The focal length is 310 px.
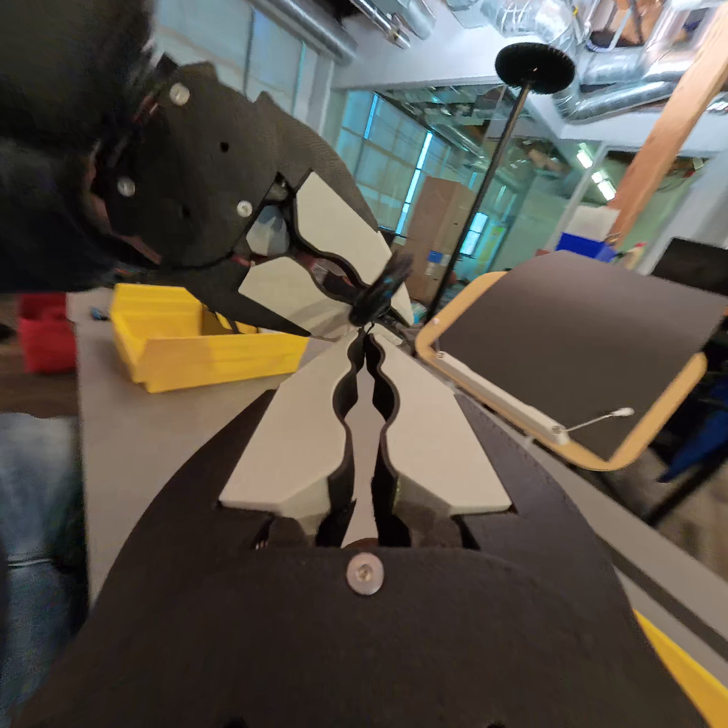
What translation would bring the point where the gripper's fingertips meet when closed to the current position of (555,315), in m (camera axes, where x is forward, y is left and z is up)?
(0.340, -0.309, 0.064)

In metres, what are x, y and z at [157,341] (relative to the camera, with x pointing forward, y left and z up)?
(0.426, 0.288, 0.032)

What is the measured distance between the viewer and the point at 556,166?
4447 mm

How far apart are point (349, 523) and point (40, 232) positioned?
1.253 feet

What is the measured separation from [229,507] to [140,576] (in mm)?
17

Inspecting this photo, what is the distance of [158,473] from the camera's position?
14.29 inches

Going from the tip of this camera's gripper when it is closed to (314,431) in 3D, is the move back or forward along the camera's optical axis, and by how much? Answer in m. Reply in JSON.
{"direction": "back", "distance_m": 0.072}

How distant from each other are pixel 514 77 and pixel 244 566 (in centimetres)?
238.6

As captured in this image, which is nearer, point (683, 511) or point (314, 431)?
point (314, 431)

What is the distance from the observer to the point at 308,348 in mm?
777

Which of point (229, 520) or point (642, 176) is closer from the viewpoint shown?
point (229, 520)

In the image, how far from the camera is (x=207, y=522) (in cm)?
6.0

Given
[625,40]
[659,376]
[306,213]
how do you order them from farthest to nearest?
1. [625,40]
2. [659,376]
3. [306,213]

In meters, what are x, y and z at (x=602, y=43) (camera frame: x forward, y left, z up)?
(2.815, -2.200, 2.951)

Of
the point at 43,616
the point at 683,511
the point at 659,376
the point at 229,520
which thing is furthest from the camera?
the point at 683,511

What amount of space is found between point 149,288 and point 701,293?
97.4 cm

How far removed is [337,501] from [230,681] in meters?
0.036

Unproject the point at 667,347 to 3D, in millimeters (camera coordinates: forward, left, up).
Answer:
(415, -412, 22)

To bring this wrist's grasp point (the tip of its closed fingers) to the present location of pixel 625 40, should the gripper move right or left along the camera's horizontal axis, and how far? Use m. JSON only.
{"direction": "right", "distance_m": 2.408}

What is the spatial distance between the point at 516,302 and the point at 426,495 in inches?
21.26

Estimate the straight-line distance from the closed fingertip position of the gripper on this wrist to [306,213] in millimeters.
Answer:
62

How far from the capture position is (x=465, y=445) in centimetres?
7.8

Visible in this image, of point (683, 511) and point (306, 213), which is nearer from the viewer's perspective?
point (306, 213)

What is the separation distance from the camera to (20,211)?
17.0cm

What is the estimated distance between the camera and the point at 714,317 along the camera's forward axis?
0.450 metres

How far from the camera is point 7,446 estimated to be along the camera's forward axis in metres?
0.343

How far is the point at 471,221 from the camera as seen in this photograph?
186.8 centimetres
